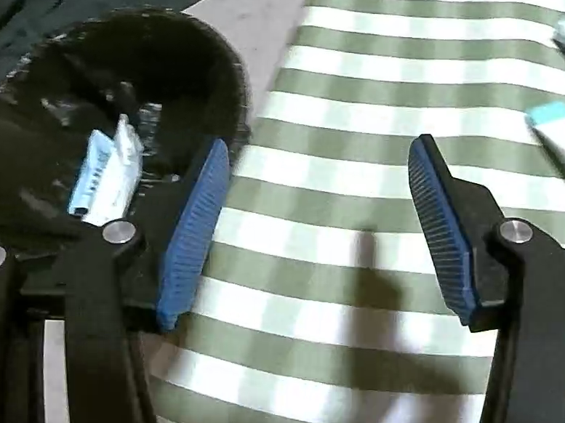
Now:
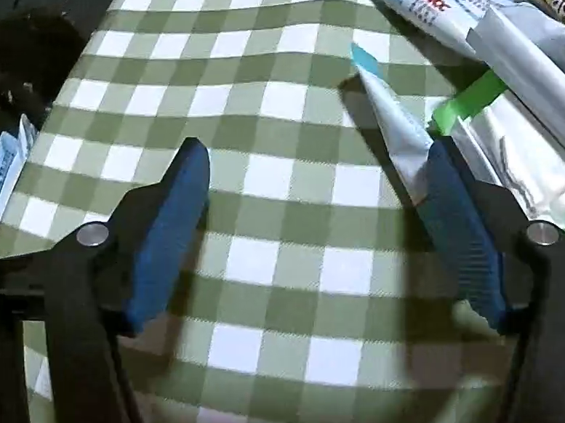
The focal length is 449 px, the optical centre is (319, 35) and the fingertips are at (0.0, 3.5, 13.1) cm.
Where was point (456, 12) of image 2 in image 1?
out of view
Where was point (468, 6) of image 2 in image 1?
out of view
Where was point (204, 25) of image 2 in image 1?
[414, 51]
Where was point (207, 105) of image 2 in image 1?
[438, 126]
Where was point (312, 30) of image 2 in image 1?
[515, 65]
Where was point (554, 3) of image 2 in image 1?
out of view
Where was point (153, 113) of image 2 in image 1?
[384, 131]
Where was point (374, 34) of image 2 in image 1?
[562, 72]
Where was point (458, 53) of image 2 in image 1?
out of view
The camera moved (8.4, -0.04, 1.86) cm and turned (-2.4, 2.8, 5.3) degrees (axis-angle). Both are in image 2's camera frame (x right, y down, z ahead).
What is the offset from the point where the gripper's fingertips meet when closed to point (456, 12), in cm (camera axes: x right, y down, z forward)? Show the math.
Same point in image 1: out of view, so can't triangulate
Depth by eye: about 16.1 cm
Right of the camera: about 5.1 cm
Down from the camera: about -0.9 cm
From the fingertips = (right, down, depth) - fingertips = (5.1, -0.9, 16.1) - (0.0, 3.5, 13.1) = (5.1, -4.4, 3.0) cm
Between the fingers? no
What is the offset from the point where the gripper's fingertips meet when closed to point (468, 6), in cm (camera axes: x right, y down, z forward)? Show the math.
Same point in image 1: out of view, so can't triangulate
Depth by eye: about 16.3 cm
Right of the camera: about 5.6 cm
Down from the camera: about -1.1 cm
From the fingertips = (right, down, depth) - fingertips = (5.6, -1.1, 16.3) - (0.0, 3.5, 13.1) = (5.6, -4.6, 3.2) cm
Between the fingers? no
